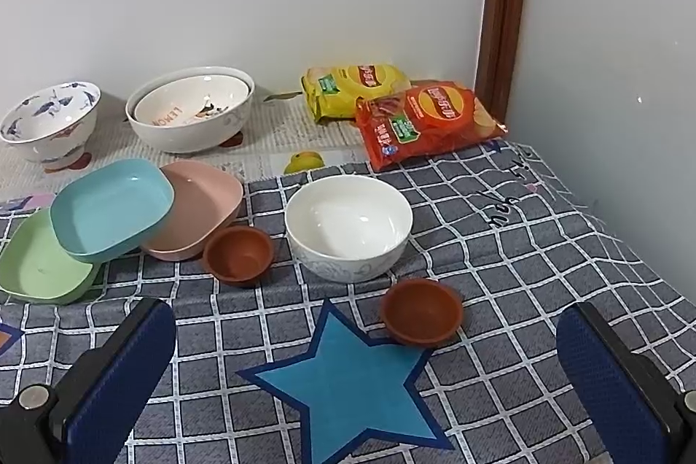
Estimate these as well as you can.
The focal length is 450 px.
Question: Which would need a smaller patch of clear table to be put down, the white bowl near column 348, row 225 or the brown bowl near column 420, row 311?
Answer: The brown bowl.

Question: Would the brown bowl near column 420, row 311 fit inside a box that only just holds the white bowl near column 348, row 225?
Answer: Yes.

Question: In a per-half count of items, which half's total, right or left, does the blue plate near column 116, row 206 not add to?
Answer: Right.

